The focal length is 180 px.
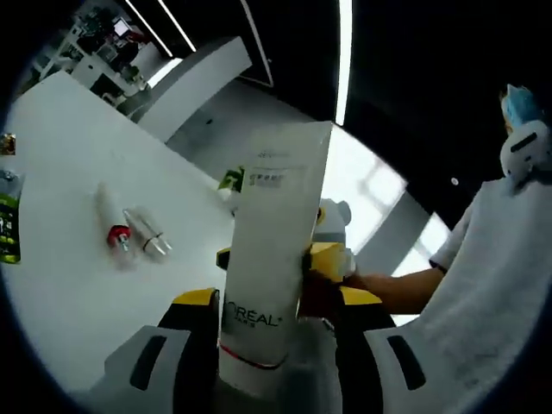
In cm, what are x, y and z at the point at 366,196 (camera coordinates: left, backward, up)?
(-129.7, -249.2, 16.1)

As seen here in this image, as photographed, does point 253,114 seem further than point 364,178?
Yes

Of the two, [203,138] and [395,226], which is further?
[203,138]

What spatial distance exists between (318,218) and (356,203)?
2.524 meters

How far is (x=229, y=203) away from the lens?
1.220m

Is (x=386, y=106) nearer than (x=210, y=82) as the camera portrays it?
Yes

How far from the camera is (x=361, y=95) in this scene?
2070 millimetres

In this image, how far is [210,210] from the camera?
0.841 meters

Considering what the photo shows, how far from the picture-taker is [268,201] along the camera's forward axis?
3.87 inches

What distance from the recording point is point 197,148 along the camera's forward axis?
2.973 metres

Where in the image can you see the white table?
[52,155]

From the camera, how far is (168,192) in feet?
1.855

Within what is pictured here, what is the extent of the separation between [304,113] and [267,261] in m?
3.321

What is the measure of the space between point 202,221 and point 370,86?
253.5 cm

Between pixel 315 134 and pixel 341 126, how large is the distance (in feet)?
10.364

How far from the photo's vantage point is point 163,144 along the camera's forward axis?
1053mm

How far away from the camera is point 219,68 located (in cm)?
222.8

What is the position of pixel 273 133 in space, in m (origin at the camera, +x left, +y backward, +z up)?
(0.004, -0.115, 0.049)

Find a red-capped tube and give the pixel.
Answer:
(116, 233)
